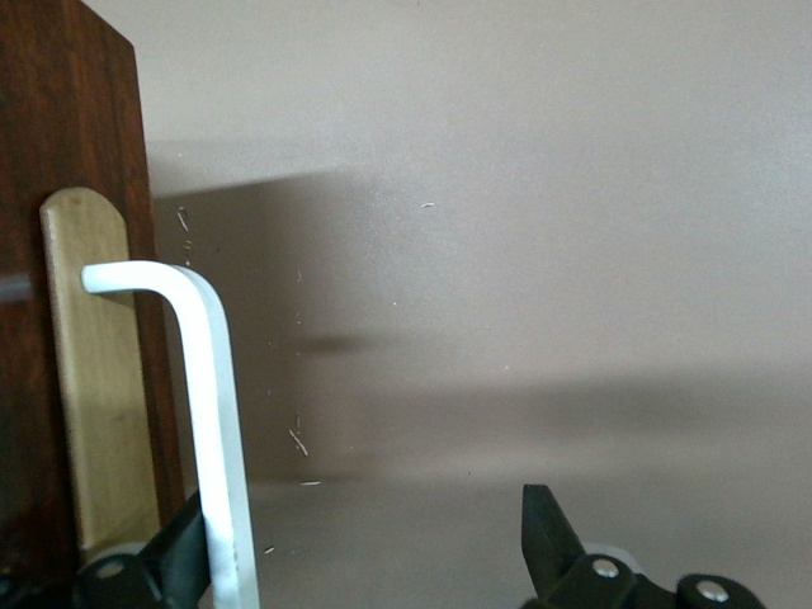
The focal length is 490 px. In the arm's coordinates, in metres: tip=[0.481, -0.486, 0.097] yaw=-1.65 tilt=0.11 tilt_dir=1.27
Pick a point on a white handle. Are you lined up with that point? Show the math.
White handle: at (196, 303)
Going straight down, the gripper lands at: (411, 411)
Offset right in the picture ≈ -0.041 m
Offset up in the picture ≈ 0.067 m
Picture right, in the arm's axes = (cos(yaw), sin(yaw)) = (cos(-1.65), sin(-1.65)) = (-0.079, -0.997)
Picture up, in the arm's axes = (-sin(yaw), cos(yaw)) = (0.997, -0.079)
Move = offset right * picture right + offset up * picture up = -0.041 * (-0.079, -0.997) + 0.067 * (0.997, -0.079) = (0.070, 0.036) m
New position = tip + move = (0.481, -0.486) + (0.070, 0.036) = (0.551, -0.450) m
Distance to move = sqrt(0.070^2 + 0.036^2) = 0.079 m
Lined up (within 0.02 m)? 0.079 >= 0.02, so no
